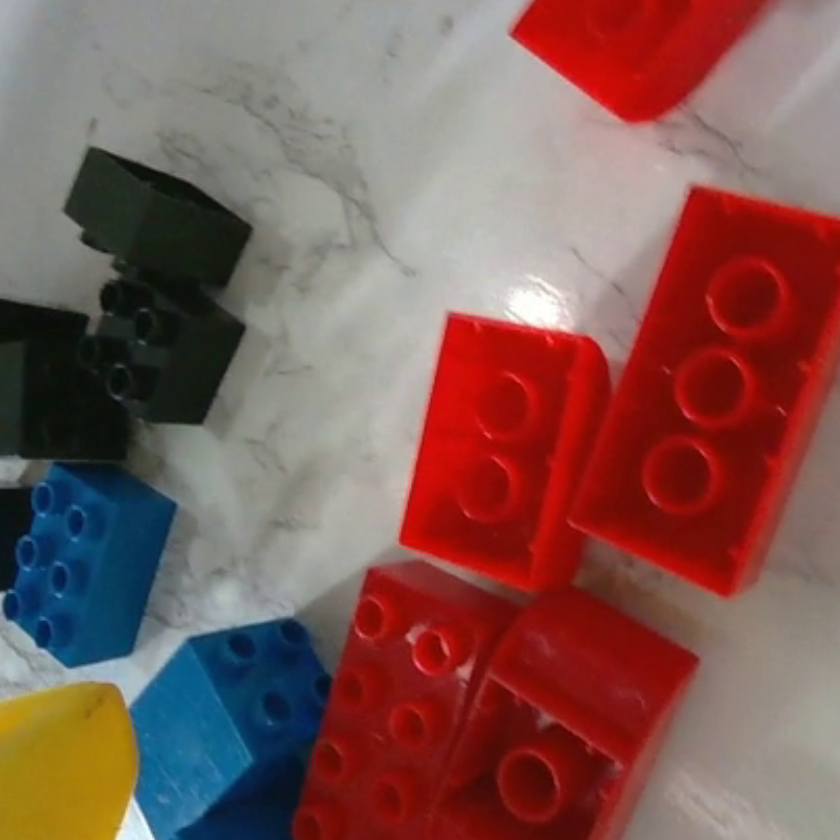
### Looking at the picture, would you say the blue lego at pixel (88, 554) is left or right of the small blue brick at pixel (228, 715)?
Left.

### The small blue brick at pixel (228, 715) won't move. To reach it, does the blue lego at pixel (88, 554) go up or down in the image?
Down.

